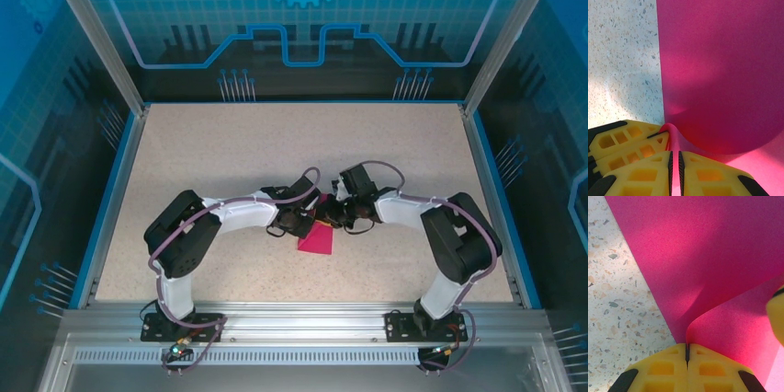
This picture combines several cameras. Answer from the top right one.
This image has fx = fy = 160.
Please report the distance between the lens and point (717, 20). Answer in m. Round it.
0.09

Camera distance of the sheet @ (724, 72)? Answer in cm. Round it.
9

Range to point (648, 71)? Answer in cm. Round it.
14

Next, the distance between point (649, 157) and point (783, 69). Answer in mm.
76

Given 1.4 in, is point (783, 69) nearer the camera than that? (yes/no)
no

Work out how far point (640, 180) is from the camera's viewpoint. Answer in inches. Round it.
3

